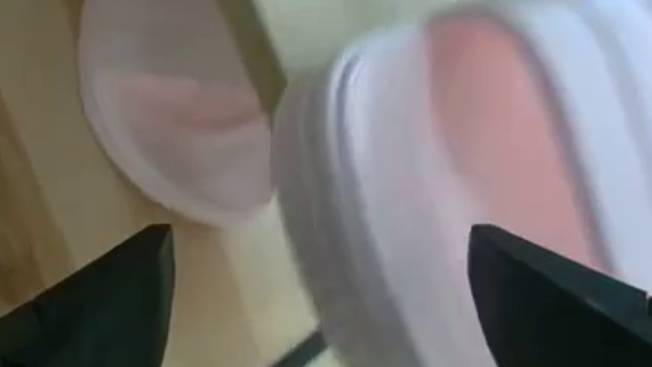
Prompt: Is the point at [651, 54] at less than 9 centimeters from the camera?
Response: nope

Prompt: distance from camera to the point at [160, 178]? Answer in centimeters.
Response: 26.0 centimeters

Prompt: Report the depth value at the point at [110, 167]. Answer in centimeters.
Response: 25.1 centimeters

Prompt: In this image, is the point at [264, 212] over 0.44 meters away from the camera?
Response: nope

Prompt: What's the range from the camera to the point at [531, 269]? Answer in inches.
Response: 3.6 inches

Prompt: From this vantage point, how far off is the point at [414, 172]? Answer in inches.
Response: 4.6 inches

